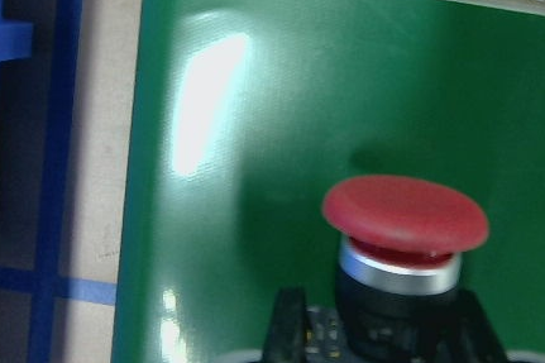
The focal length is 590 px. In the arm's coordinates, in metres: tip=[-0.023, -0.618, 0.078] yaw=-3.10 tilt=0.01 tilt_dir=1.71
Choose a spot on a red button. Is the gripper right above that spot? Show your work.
Red button: at (390, 211)
Spot straight below the gripper: (383, 322)
Gap right in the image ≈ 0.000 m
Gap up in the image ≈ 0.036 m
Image right, in the arm's axes = (cos(yaw), sin(yaw)) = (cos(-3.10), sin(-3.10)) = (-0.999, -0.042)
Image up, in the arm's axes = (-sin(yaw), cos(yaw)) = (0.042, -0.999)
Move = gap right × image right + gap up × image up = 0.000 × (-0.999, -0.042) + 0.036 × (0.042, -0.999) = (0.002, -0.036) m
Goal = tip + move = (-0.023, -0.618) + (0.002, -0.036) = (-0.021, -0.654) m
Length of the move = √(0.002² + (-0.036)²) = 0.036 m
Lined up (within 0.02 m)? 0.036 ≥ 0.02, so no
